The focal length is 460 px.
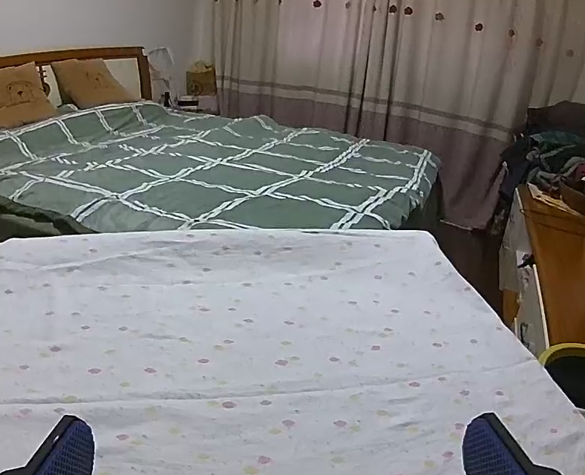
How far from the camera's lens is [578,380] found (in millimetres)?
561

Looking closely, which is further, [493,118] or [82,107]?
[493,118]

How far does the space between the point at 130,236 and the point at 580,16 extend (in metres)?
3.228

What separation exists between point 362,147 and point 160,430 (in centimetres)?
209.2

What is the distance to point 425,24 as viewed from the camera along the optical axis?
280.7 centimetres

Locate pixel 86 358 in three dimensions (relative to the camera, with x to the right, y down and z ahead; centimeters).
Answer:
(-18.5, 10.5, 37.0)

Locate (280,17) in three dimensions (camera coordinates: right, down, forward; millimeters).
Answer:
(-70, -1672, 3172)

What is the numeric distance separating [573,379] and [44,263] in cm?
74.7

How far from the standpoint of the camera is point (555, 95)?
2676mm

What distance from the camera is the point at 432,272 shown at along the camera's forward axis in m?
0.591

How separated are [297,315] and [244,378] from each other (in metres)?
0.119

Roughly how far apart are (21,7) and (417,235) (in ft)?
8.373

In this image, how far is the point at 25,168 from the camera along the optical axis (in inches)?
60.34

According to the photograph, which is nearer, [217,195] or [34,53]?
[217,195]

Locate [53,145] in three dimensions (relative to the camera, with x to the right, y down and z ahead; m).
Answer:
(-1.091, -0.457, 1.877)

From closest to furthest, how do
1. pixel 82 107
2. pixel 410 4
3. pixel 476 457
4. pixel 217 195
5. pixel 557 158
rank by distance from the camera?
pixel 476 457 < pixel 217 195 < pixel 557 158 < pixel 82 107 < pixel 410 4

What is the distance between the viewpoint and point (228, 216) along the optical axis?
3.946 ft

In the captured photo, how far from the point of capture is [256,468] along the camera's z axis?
0.286 m

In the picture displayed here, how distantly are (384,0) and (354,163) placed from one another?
1691mm

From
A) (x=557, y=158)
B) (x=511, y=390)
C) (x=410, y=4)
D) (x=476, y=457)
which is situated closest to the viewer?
(x=476, y=457)

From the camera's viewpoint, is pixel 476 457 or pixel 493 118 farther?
pixel 493 118

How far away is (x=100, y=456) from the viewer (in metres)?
0.272

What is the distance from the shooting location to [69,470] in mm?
86
